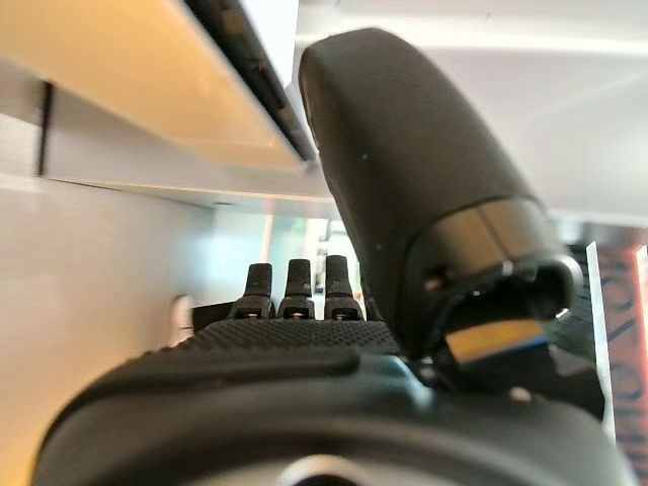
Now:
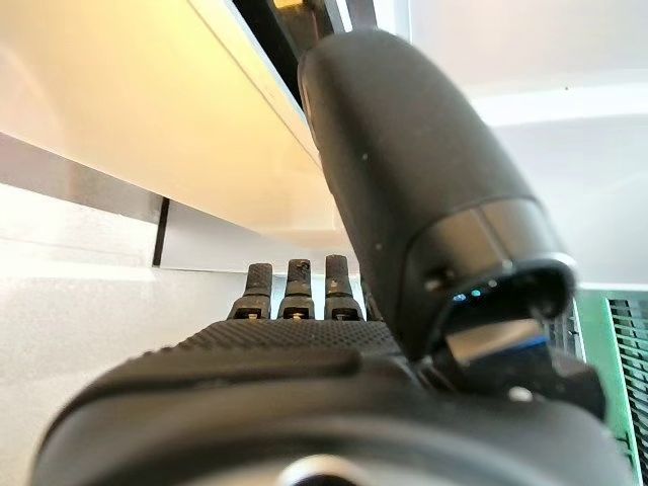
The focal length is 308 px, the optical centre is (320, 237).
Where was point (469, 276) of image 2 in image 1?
on the gripper
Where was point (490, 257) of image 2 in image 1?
on the gripper
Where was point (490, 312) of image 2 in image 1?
on the gripper
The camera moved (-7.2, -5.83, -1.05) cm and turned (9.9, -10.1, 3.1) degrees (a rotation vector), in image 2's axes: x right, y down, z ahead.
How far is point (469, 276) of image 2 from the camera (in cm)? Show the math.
Same point in image 1: it moves with the camera, so can't triangulate
Depth by eye ≈ 4.5 cm
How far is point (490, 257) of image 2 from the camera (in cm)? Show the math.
Same point in image 1: it moves with the camera, so can't triangulate
Depth by eye ≈ 4.5 cm
